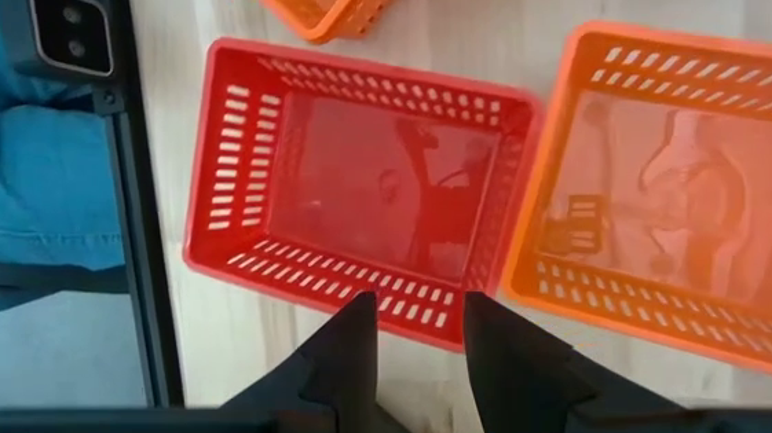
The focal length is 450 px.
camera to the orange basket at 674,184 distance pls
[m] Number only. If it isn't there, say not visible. 0.216
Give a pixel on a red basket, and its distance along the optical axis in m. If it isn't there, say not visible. 359,191, 0.259 m
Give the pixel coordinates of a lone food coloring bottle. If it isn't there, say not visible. not visible
